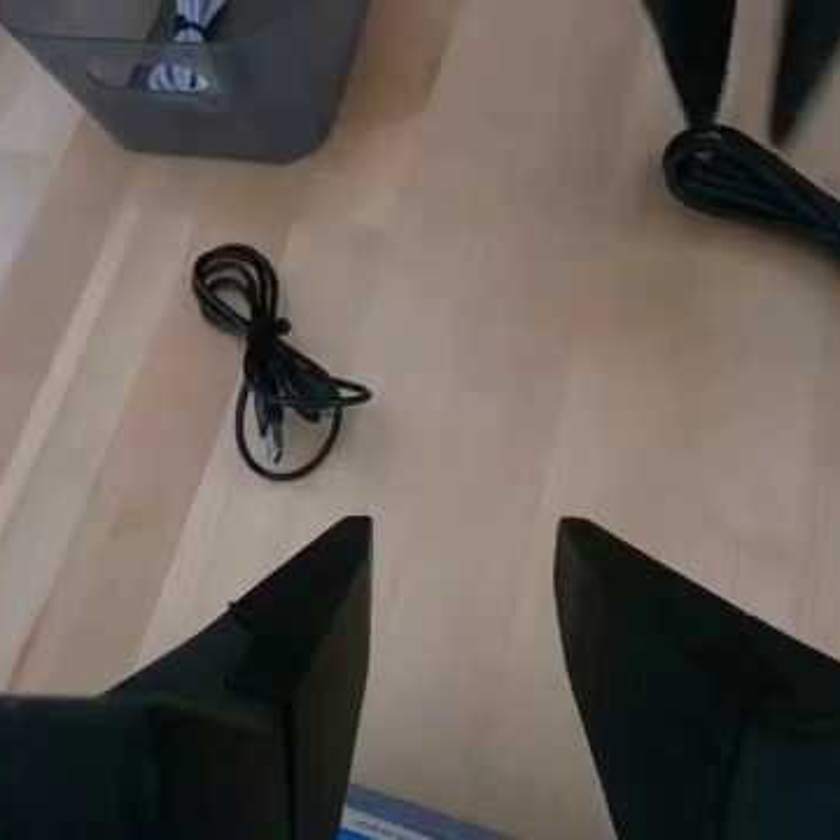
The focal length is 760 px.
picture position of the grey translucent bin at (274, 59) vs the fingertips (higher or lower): Higher.
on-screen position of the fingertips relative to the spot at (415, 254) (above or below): Below.
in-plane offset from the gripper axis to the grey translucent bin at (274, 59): Left by 2.5 inches; up by 3.7 inches.
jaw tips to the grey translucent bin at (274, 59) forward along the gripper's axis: 10.4 inches.
